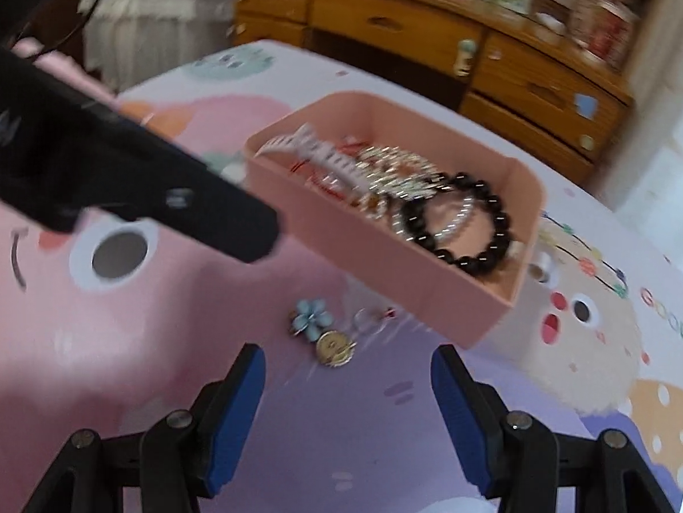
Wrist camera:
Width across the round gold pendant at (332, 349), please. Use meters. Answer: Around 0.019 m
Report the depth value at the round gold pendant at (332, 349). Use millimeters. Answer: Around 169 mm
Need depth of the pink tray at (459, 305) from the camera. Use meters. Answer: Around 0.166 m
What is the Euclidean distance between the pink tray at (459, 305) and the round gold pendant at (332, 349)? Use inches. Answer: Around 2.6 in
